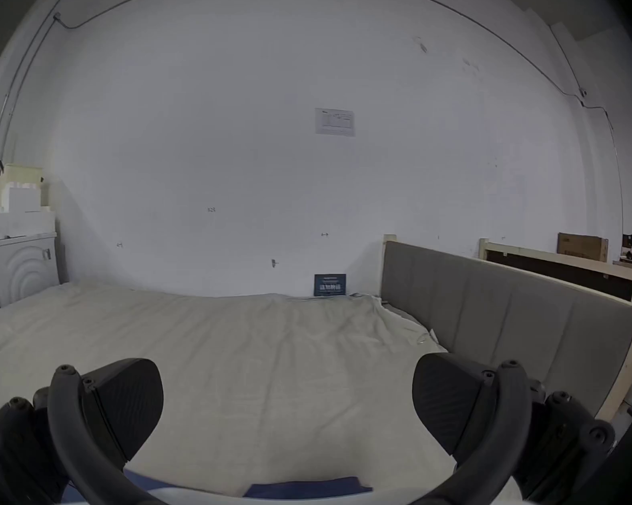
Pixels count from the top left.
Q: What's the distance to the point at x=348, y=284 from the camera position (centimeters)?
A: 125.4 centimeters.
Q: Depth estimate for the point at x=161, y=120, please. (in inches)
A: 38.2 inches.
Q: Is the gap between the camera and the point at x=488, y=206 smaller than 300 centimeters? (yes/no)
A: Yes.
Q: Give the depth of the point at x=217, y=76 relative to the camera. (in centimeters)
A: 98.0 centimeters.
